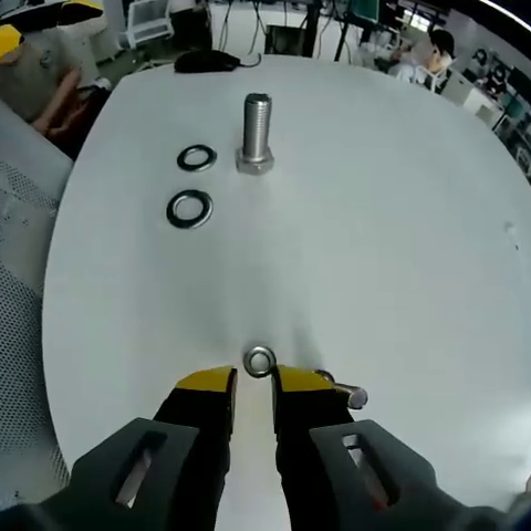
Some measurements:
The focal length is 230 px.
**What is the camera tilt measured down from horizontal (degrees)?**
Approximately 67 degrees

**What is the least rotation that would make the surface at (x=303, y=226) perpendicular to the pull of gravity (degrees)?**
Approximately 0 degrees

